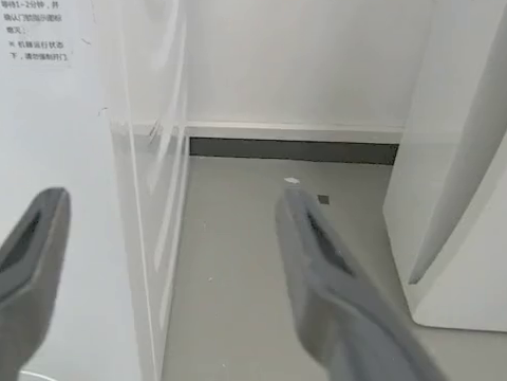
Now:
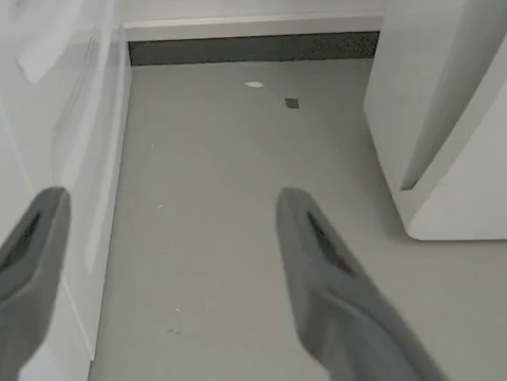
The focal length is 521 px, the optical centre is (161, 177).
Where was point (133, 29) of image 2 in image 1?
[196, 127]
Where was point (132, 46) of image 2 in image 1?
[193, 140]
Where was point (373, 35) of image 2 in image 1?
[393, 147]
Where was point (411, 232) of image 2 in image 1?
[416, 318]
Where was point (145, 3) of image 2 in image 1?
[207, 109]
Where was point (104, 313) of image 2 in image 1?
[164, 361]
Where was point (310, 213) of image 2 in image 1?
on the gripper
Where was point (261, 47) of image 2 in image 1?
[300, 149]
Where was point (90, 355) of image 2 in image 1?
out of view
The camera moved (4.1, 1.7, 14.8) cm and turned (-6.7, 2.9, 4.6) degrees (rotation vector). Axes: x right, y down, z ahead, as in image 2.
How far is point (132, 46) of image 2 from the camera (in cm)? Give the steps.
In image 1: (193, 140)
Lens distortion: small
Corrected for the turn = (193, 140) rotated by (6.7, -2.9, -4.6) degrees = (161, 77)
Parallax in y = 77 - 46 = 31 px
Pixels from centre = 77 - 177 = -100 px
Depth = (focal length · move down - pixels from centre · move ahead) / parallax = (521 · 1.7 - (-100) · 14.8) / 31 = (885.7 - (-1480)) / 31 = 2365.7 / 31 = 76.3 cm
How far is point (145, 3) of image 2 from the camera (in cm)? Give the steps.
In image 1: (207, 109)
Lens distortion: small
Corrected for the turn = (207, 109) rotated by (6.7, -2.9, -4.6) degrees = (173, 44)
Parallax in y = 44 - 3 = 41 px
Pixels from centre = 44 - 177 = -133 px
Depth = (focal length · move down - pixels from centre · move ahead) / parallax = (521 · 1.7 - (-133) · 14.8) / 41 = (885.7 - (-1968.4)) / 41 = 2854.1 / 41 = 69.6 cm
